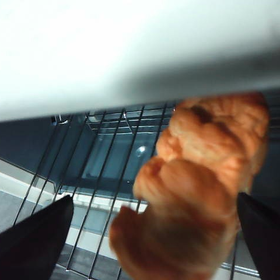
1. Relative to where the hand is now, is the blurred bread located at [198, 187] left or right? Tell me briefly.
Right, judging by the image.
